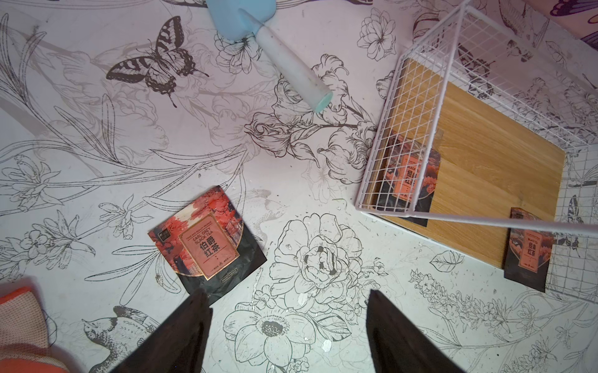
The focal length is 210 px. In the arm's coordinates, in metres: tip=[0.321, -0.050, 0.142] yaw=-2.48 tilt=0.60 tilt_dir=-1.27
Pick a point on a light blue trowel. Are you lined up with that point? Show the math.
Light blue trowel: pixel (239, 17)
Where the gripper would land, going straight down: (261, 246)
Offset right in the picture ~ -0.025 m
Offset up in the picture ~ 0.228 m
Picture right, in the arm's axes = (cos(yaw), sin(yaw)) = (cos(-2.48), sin(-2.48)) = (-0.789, -0.614)
Picture up, in the arm's axes = (-sin(yaw), cos(yaw)) = (0.614, -0.789)
Move = offset right * picture right + offset up * picture up = -0.025 * (-0.789, -0.614) + 0.228 * (0.614, -0.789) = (0.160, -0.165) m
New position = tip + move = (0.321, -0.050) + (0.160, -0.165) = (0.481, -0.215) m
Distance to move = sqrt(0.160**2 + (-0.165)**2) = 0.230 m
Lined up (within 0.02 m)? 0.230 >= 0.02, so no
